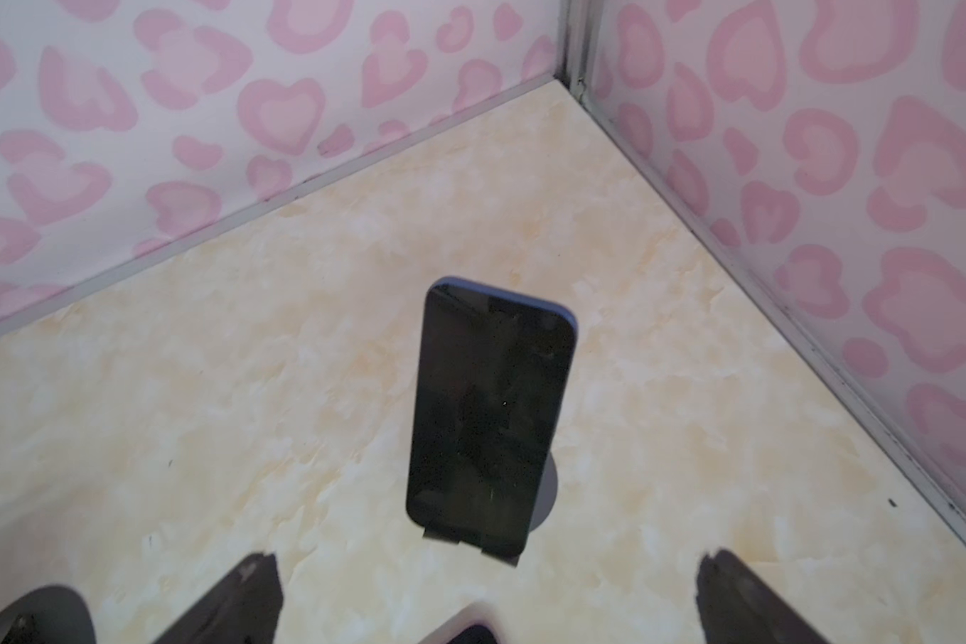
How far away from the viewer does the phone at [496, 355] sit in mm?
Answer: ~219mm.
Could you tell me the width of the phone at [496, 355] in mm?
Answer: ~70mm.
